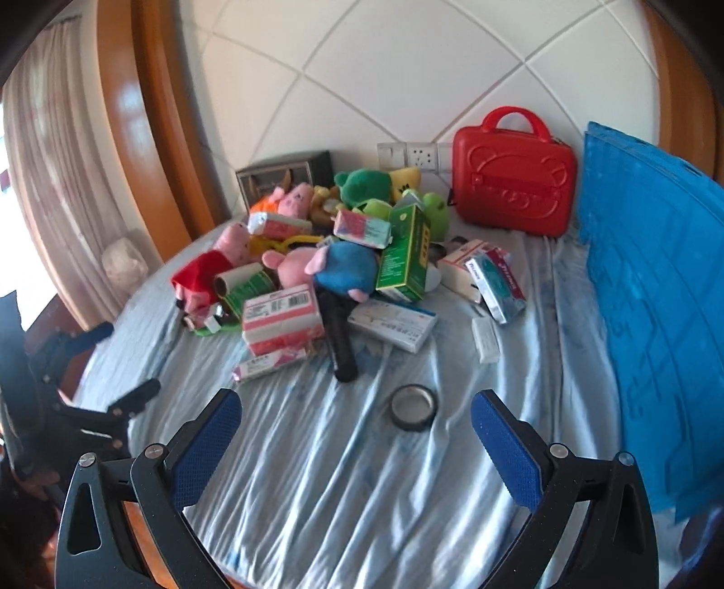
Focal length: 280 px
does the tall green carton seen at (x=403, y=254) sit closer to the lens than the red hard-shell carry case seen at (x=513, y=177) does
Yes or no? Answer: yes
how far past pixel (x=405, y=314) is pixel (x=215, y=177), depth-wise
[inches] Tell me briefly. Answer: Depth difference is 18.0 inches.
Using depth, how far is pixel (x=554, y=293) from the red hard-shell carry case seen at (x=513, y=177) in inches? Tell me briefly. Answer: Looks like 10.3 inches.
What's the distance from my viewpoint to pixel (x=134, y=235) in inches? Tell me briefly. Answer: The depth is 48.5 inches.
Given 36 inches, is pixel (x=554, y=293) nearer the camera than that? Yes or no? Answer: yes
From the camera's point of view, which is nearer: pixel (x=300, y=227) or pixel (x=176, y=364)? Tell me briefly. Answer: Pixel (x=176, y=364), by the look of it.
